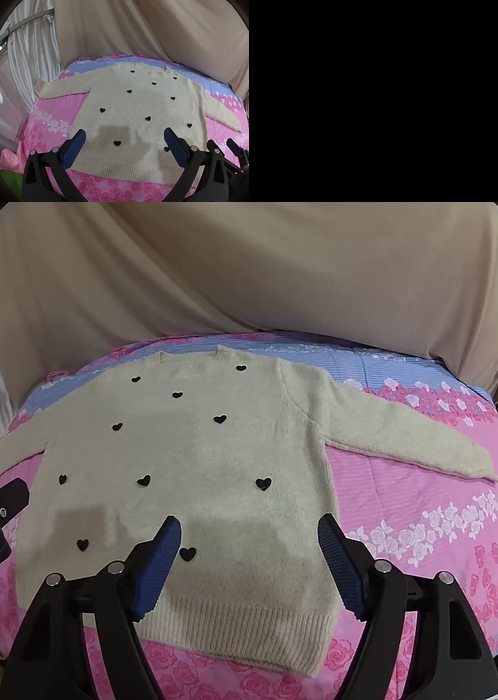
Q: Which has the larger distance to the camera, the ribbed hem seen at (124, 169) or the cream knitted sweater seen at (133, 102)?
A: The cream knitted sweater
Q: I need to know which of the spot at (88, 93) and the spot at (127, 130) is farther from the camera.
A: The spot at (88, 93)
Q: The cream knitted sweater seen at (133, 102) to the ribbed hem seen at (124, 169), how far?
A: 21.4 cm
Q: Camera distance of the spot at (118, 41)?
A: 48.5 cm
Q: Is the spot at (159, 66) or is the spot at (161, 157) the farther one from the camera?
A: The spot at (159, 66)
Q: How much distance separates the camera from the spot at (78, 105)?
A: 33.5 cm
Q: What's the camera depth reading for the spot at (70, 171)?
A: 19.1 cm
